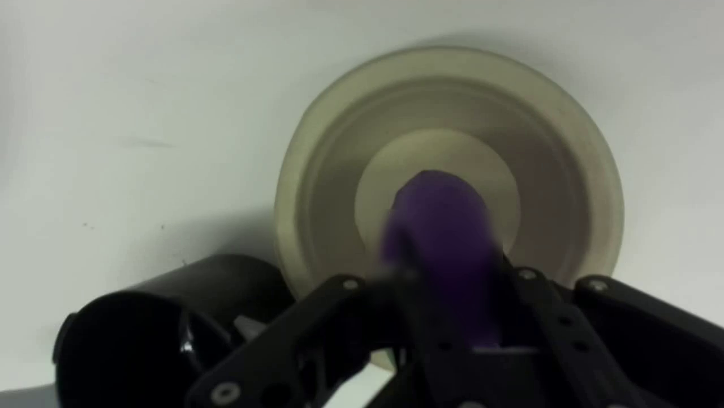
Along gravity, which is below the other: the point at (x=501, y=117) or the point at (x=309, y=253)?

The one that's lower is the point at (x=501, y=117).

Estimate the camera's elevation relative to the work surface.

The lens's height over the work surface is 0.225 meters.

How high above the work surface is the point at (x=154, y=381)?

The point at (x=154, y=381) is 0.044 meters above the work surface.

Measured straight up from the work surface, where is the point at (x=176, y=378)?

The point at (x=176, y=378) is 0.032 meters above the work surface.

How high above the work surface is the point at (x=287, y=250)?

The point at (x=287, y=250) is 0.040 meters above the work surface.

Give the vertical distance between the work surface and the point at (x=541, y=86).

Measured up from the work surface, the point at (x=541, y=86) is at 0.035 meters.

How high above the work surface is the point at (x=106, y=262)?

The point at (x=106, y=262) is 0.000 meters above the work surface.

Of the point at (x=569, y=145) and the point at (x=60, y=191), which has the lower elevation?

Of the point at (x=569, y=145) and the point at (x=60, y=191), the point at (x=60, y=191) is lower.

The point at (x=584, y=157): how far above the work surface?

Relative to the work surface, the height of the point at (x=584, y=157) is 0.034 meters.

